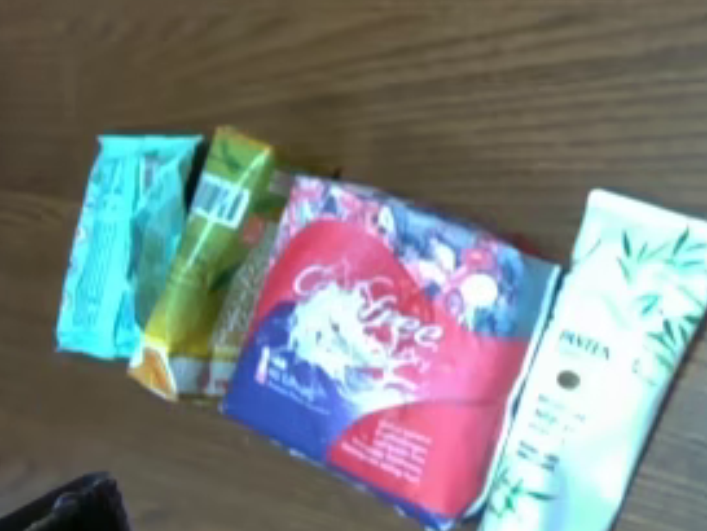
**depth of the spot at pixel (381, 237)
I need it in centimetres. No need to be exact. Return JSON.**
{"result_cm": 37}

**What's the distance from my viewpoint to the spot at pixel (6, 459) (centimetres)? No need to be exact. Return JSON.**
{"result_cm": 58}

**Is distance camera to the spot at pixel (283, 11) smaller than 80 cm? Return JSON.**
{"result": true}

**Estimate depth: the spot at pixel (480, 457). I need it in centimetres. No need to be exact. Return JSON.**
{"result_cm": 35}

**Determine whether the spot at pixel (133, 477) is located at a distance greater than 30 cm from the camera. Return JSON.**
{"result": true}

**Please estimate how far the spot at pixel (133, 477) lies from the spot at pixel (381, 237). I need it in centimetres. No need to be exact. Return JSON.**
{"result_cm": 23}

